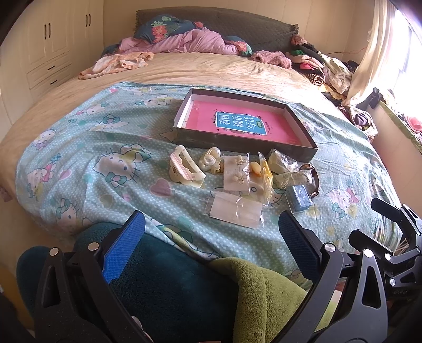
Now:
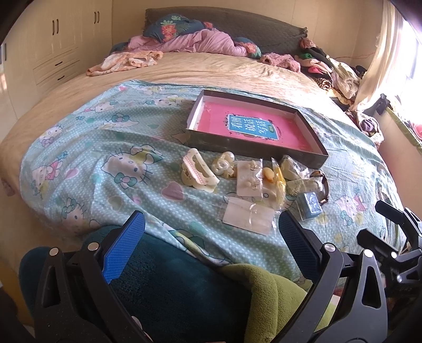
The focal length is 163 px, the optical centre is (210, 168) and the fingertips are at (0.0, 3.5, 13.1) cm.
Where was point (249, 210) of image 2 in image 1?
[236, 203]
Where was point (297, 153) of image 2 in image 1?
[285, 147]
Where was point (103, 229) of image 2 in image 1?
[95, 227]
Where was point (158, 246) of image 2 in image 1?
[147, 241]
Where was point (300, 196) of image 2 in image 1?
[289, 189]
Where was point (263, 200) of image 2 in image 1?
[251, 194]
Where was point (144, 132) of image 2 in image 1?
[133, 132]
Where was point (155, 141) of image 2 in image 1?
[144, 140]
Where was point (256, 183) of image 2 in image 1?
[243, 177]
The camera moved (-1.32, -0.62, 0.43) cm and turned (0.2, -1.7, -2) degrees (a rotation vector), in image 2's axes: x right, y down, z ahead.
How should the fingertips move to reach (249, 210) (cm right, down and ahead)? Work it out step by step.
Same point in image 1: (236, 203)
Lens distortion: small
Without the rotation = (236, 203) rotated by (-0.2, 1.7, 2) degrees = (240, 205)
Parallax in x = 240 − 249 = -9 px, too small to triangulate
Depth by eye ≈ 21.7 cm
Right of the camera ≈ 5.4 cm
Down from the camera ≈ 5.8 cm
From the fingertips = (right, down, depth) − fingertips = (5.4, 5.8, 21.7) − (0.0, 3.5, 13.1) = (5.4, 2.3, 8.6) cm
Between the fingers? no
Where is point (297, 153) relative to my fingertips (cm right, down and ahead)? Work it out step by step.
Same point in image 1: (285, 147)
Lens distortion: too large to triangulate
Depth by eye ≈ 28.3 cm
Right of the camera ≈ 16.7 cm
Down from the camera ≈ -2.8 cm
From the fingertips = (right, down, depth) − fingertips = (16.7, -2.8, 28.3) − (0.0, 3.5, 13.1) = (16.7, -6.3, 15.2) cm
Between the fingers? no
